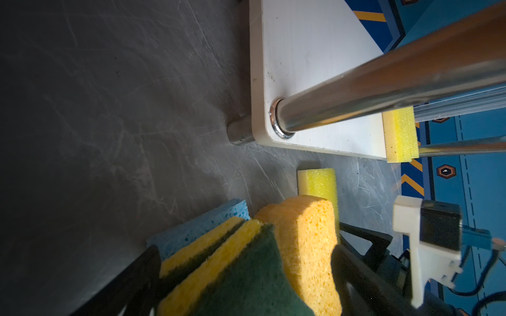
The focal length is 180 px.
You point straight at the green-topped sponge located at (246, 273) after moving 0.1 centimetres right and 0.2 centimetres down.
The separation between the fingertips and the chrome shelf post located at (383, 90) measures 10.3 centimetres.
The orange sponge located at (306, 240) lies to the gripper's right.
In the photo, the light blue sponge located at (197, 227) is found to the left of the gripper.
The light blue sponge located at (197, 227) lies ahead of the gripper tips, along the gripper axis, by 3.1 centimetres.
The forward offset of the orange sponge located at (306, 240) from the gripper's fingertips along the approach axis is 3.8 centimetres.
